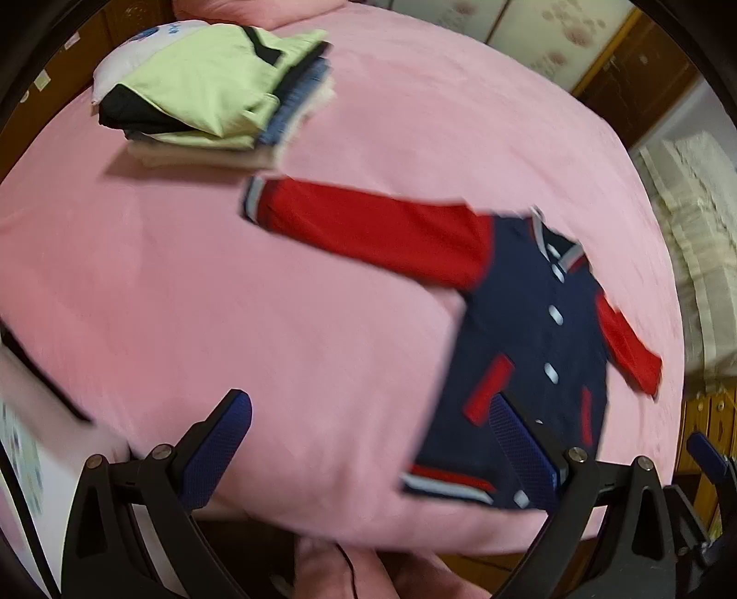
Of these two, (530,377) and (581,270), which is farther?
(581,270)

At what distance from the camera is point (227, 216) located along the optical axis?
0.323 m

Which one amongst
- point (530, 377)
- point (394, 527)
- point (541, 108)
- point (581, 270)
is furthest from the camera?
point (541, 108)

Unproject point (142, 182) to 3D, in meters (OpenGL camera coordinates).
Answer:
(-0.357, 0.211, -0.313)

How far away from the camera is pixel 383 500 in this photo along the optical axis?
0.259 metres

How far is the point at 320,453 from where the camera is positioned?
265 millimetres

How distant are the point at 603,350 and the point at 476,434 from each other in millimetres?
299

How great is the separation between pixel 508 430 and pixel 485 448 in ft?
0.761

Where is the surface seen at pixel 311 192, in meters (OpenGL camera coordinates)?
(-0.070, 0.153, -0.333)

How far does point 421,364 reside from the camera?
1.023 ft

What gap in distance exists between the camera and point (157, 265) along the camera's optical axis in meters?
0.286

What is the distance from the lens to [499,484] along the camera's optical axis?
0.906 feet

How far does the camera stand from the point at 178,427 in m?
0.241

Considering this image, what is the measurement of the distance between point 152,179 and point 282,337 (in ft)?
1.123

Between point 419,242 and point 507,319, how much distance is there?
15.0 cm

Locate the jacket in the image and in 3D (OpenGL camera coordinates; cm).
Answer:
(530, 350), at (21.7, -4.8, -33.5)

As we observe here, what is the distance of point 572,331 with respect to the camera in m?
0.359

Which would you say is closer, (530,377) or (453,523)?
(453,523)
